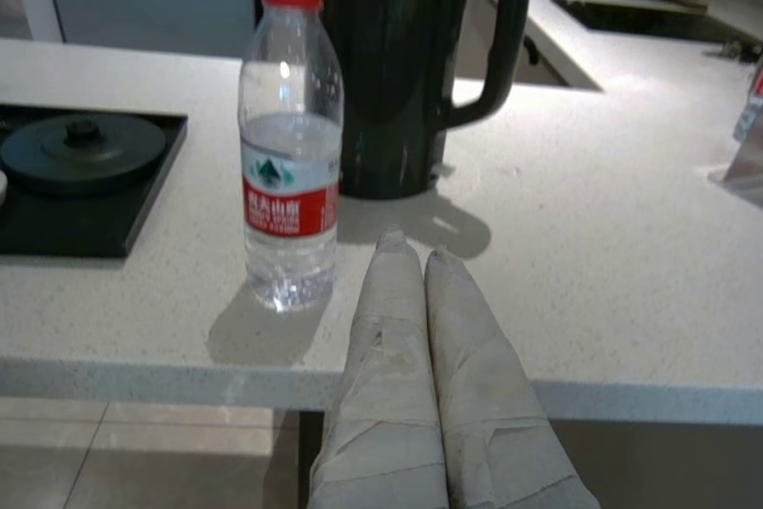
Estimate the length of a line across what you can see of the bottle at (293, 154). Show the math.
Real span ≈ 5.6 cm
Endpoints: (241, 154), (339, 154)
Span in pixels = 339 − 241 = 98 px
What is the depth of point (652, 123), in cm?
71.6
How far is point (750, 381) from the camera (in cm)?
37.4
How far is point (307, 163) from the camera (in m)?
0.308
